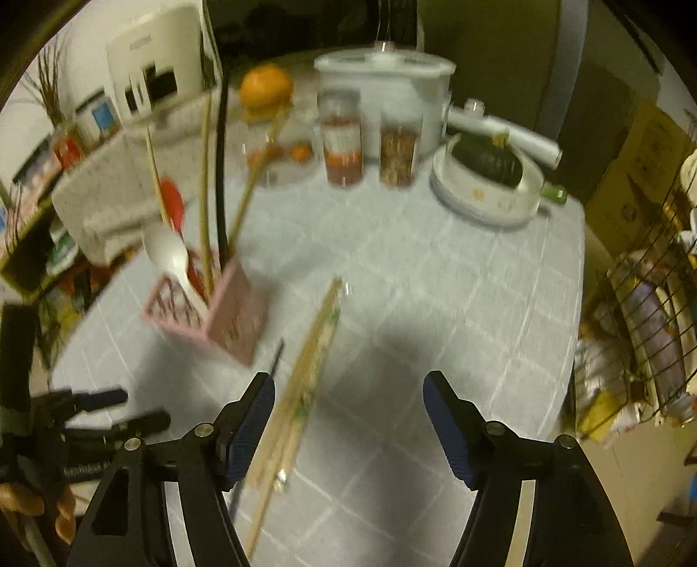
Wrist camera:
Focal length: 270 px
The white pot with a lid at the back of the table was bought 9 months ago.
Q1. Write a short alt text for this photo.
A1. Black robot grippers reach over a cluttered kitchen table with sticks and a container of utensils.

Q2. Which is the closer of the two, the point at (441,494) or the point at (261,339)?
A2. Closer: the point at (441,494)

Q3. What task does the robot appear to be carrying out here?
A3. It seems to be moving chopsticks and other utensils between the table and a holder.

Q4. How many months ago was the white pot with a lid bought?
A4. It was bought 9 months ago.

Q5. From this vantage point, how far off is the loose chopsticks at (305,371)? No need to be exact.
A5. Around 10 in.

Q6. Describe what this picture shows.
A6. A table with a pale tiled-pattern cover holds long thin sticks, a pink container of utensils, jars, a white pot and a dark green vegetable in a pan, with black gripper fingers in the foreground.

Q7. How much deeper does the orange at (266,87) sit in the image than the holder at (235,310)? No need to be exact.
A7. by 2 in

